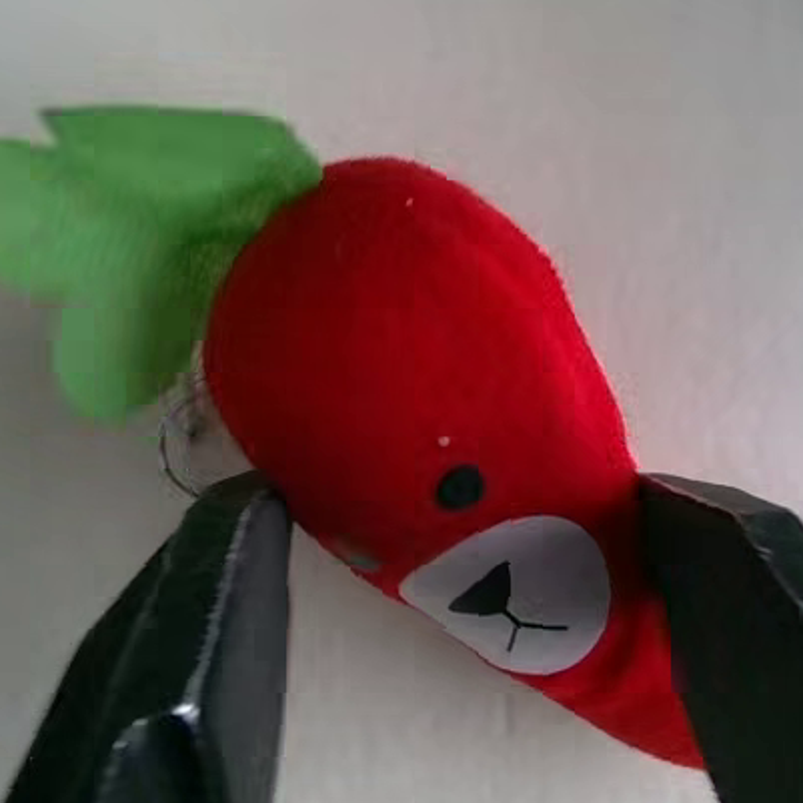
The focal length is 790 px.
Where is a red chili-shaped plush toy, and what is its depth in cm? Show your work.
Pixel: (399, 363)
Endpoints: (297, 517), (489, 207)
Span in the image = √((489 - 297)² + (517 - 207)²) = 365 px
Physical span ≈ 4.2 cm
Distance from the camera = focal length × physical span / span in the image = 790 × 4.2 / 365 = 9.1 cm
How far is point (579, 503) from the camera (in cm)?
9.3
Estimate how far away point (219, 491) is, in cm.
8.8
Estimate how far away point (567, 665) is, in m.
0.099
